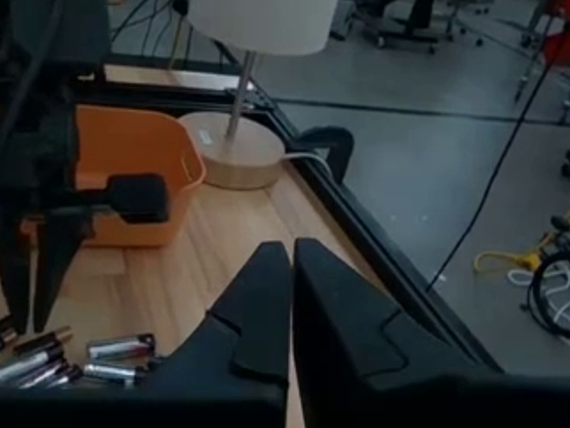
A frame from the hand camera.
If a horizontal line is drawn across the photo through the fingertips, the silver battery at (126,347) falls below it.
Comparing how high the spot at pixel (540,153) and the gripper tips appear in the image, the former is higher.
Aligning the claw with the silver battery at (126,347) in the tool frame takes 3.1 inches left and 8.6 inches down.
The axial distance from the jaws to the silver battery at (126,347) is 9.9 inches.
